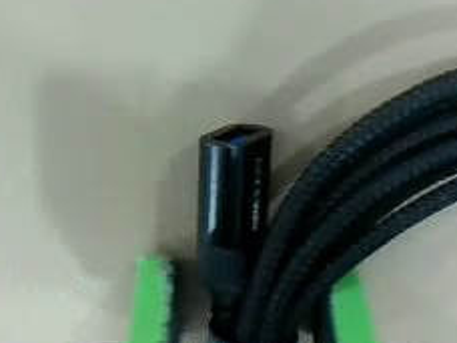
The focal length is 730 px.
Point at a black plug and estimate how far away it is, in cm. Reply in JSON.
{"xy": [237, 183], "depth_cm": 13.5}
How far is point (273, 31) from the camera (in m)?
0.14
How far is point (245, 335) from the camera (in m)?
0.14
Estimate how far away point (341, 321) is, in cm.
12.0
